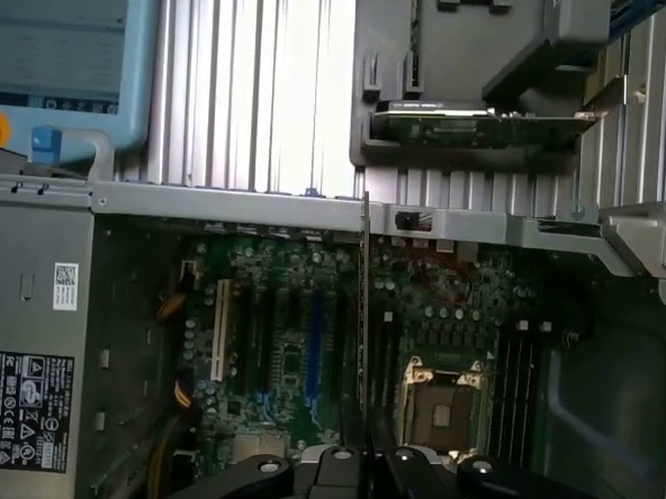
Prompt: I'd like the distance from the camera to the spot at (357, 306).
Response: 38.8 cm

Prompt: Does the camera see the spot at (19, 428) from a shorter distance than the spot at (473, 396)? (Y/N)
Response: Y

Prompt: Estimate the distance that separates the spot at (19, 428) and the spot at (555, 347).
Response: 39.6 cm

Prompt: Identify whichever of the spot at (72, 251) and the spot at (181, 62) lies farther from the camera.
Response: The spot at (181, 62)

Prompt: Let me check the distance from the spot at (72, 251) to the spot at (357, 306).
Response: 22.7 cm

